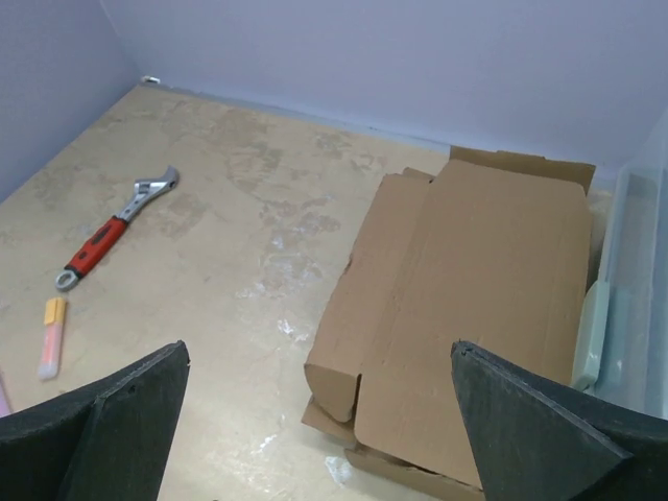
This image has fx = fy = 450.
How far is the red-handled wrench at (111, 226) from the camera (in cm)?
68.3
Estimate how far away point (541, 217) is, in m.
0.499
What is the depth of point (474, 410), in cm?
12.5
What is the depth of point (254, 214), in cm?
67.0
